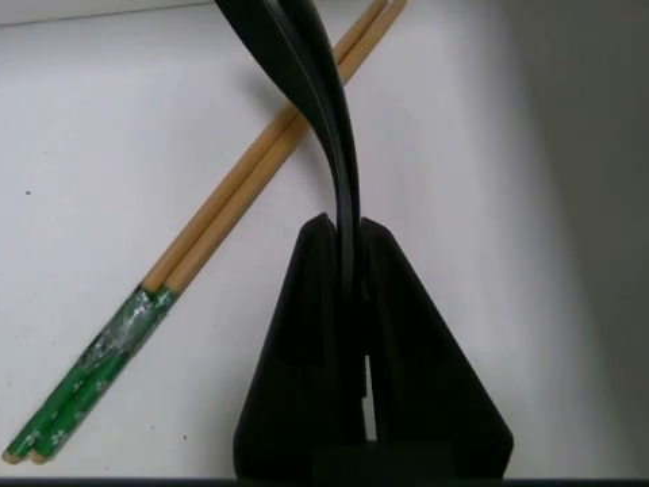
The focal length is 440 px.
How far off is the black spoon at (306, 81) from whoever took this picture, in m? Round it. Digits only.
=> 0.11
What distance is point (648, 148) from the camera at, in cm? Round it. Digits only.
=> 21
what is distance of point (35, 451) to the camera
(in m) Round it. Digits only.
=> 0.16
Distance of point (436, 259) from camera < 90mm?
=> no
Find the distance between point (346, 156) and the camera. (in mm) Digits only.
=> 112
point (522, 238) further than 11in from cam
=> no
